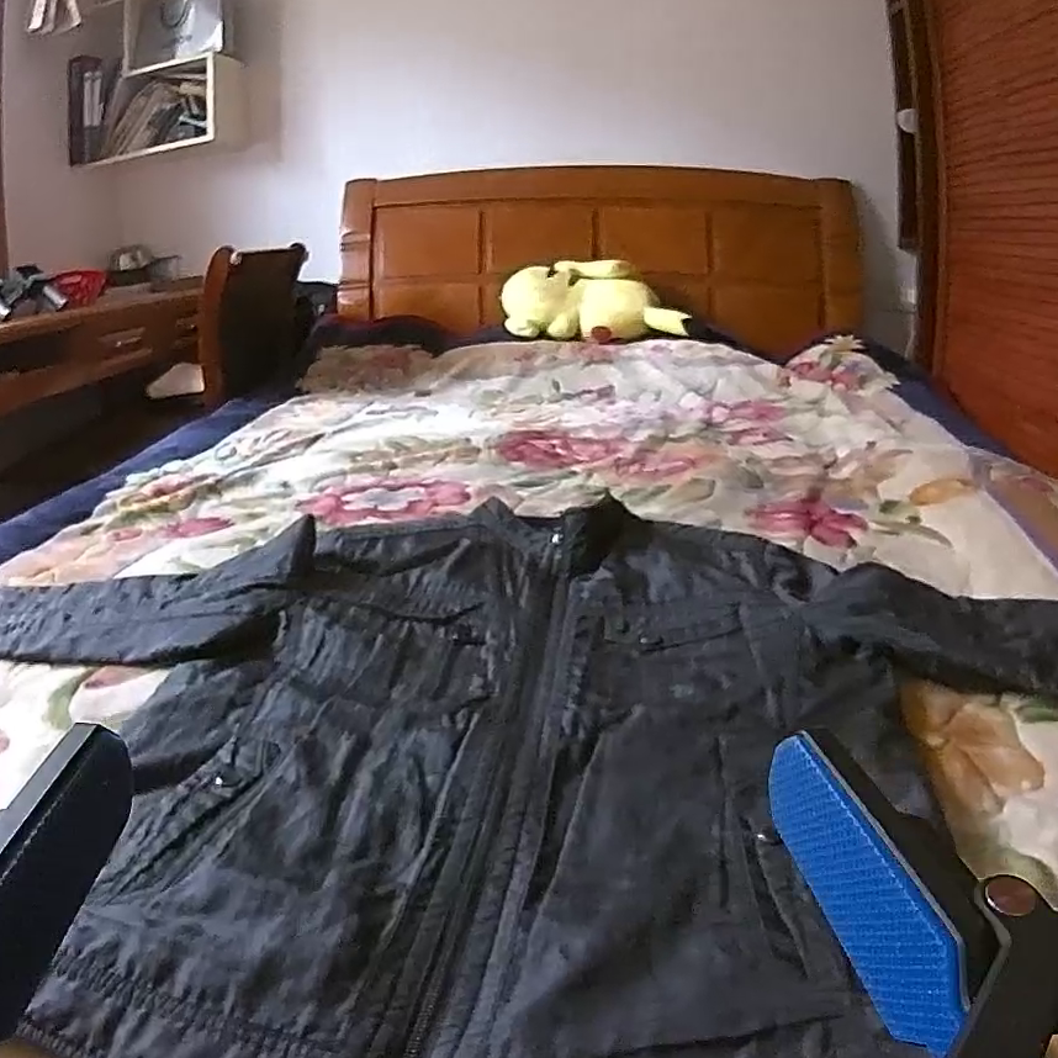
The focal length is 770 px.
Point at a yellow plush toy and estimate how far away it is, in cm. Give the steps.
Location: (596, 300)
Opposite edges: (502, 300), (657, 300)
Size in pixels = 657 - 502 = 155 px
True size: about 37.1 cm
Distance from the camera = focal length * true size / size in pixels = 770 * 37.1 / 155 = 184.3 cm
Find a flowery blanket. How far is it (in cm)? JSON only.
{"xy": [411, 423], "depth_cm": 134.1}
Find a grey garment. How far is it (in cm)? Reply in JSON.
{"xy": [445, 902], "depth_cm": 31.8}
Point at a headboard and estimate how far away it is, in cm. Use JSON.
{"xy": [761, 255], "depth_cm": 182.2}
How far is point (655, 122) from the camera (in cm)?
186.0
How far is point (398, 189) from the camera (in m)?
2.01
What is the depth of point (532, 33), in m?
1.85
